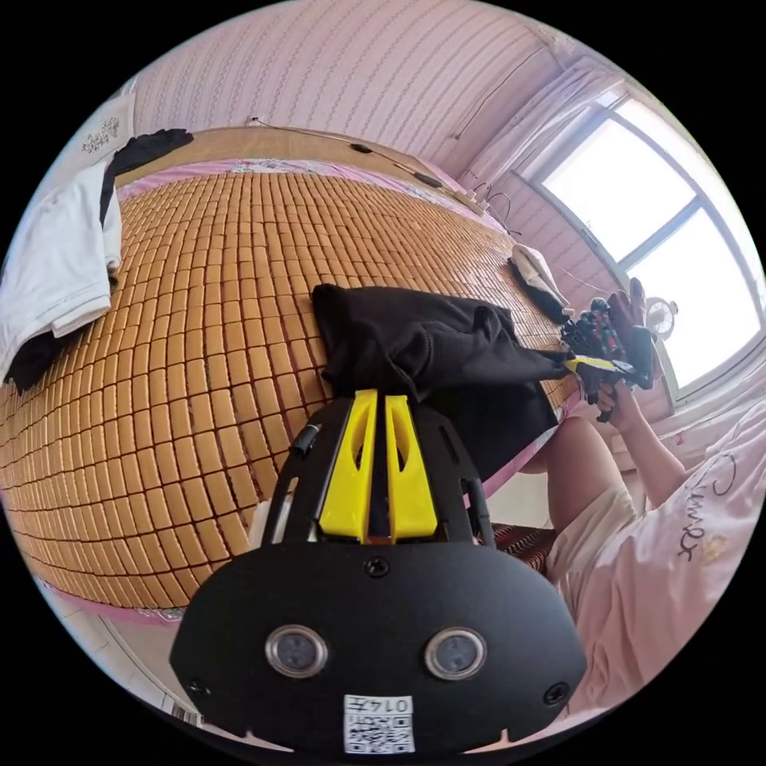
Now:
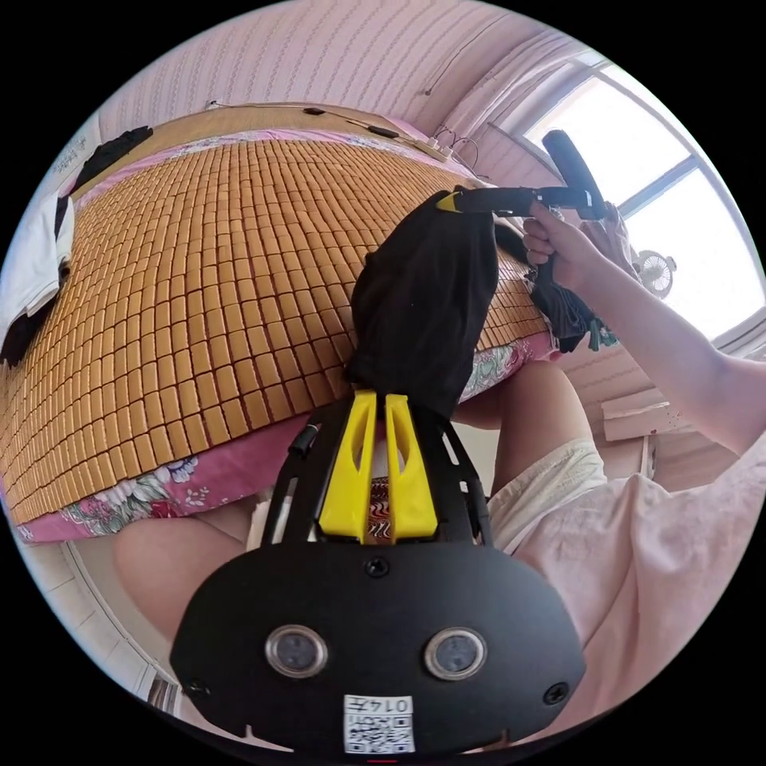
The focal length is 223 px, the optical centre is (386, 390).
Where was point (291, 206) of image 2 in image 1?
[398, 270]
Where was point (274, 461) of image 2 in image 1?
hidden
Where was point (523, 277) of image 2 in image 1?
[559, 339]
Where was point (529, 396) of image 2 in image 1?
[573, 451]
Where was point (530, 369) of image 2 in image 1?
[570, 427]
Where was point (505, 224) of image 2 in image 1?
[547, 292]
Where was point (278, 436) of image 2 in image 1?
hidden
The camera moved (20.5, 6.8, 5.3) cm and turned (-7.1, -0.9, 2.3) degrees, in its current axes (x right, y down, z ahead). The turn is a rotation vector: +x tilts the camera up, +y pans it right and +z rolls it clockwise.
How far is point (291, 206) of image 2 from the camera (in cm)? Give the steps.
Match in image 1: (398, 270)
Lens distortion: too large to triangulate
Depth by eye ≈ 32.5 cm
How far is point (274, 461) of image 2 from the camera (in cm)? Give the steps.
Match in image 1: hidden, so can't triangulate
Depth by eye ≈ 23.5 cm
